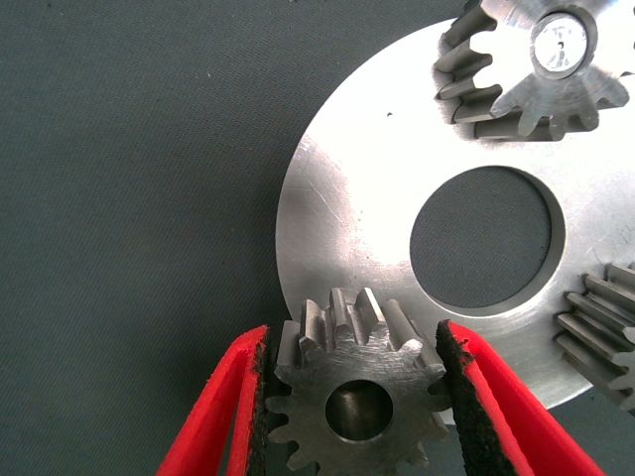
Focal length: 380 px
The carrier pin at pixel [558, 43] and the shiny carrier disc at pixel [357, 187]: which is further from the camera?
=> shiny carrier disc
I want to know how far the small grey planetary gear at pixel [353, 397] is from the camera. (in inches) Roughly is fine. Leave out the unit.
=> 4
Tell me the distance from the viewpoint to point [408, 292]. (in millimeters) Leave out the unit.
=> 124
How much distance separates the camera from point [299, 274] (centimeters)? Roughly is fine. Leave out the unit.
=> 12
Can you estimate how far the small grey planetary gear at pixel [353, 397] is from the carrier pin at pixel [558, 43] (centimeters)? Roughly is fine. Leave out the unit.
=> 9
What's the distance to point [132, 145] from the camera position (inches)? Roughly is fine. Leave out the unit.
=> 5
